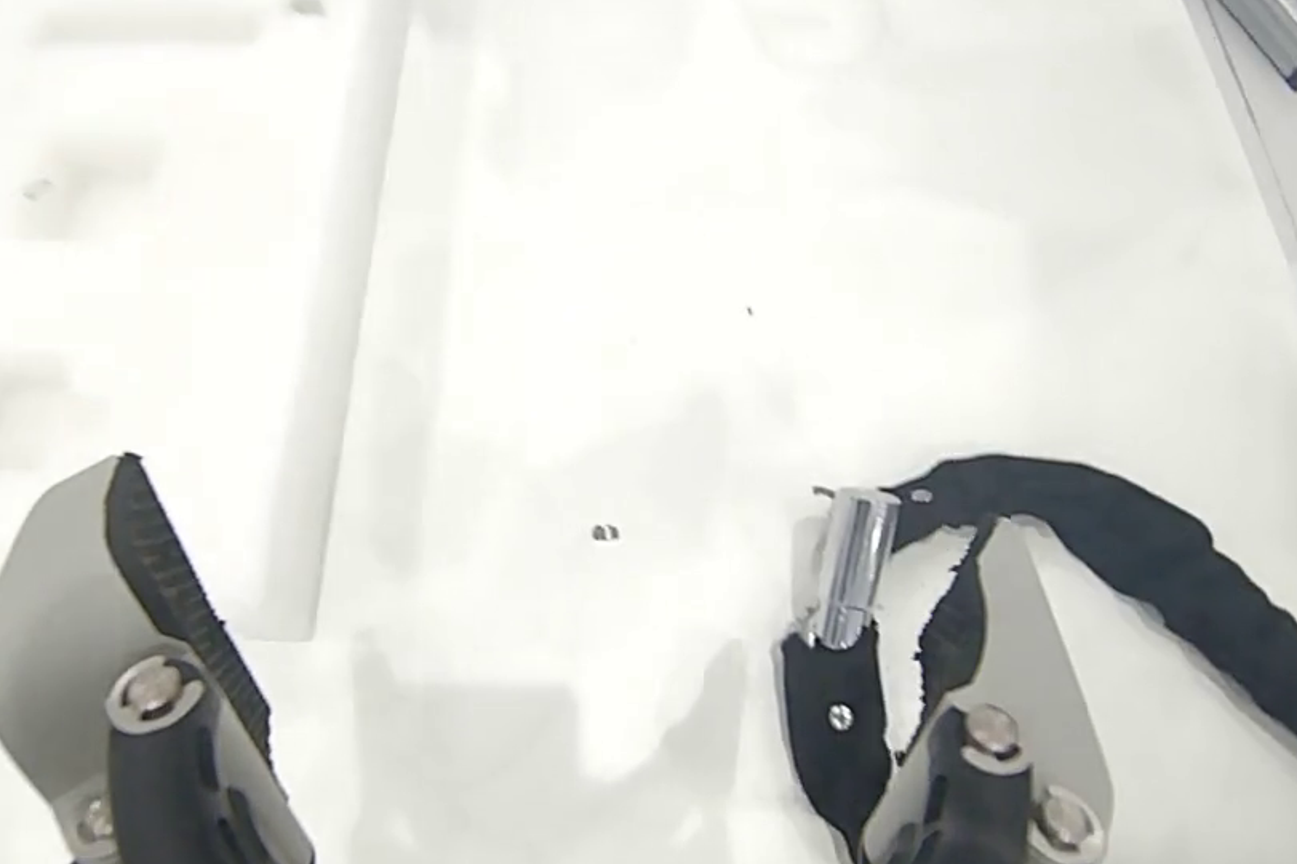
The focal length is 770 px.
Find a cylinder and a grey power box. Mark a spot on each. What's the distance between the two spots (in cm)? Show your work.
Cylinder: pixel (851, 560), depth ≈ 23.8 cm
Grey power box: pixel (1281, 12), depth ≈ 108.2 cm
Gap across the image ≈ 123.7 cm
Depth gap = 108.2 − 23.8 = 84.4 cm
Distance = √(gap across the image² + depth gap²) = √(123.7² + 84.4²) = 149.7 cm
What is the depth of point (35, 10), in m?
0.31
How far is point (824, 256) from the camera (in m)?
0.31
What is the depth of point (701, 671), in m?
0.26
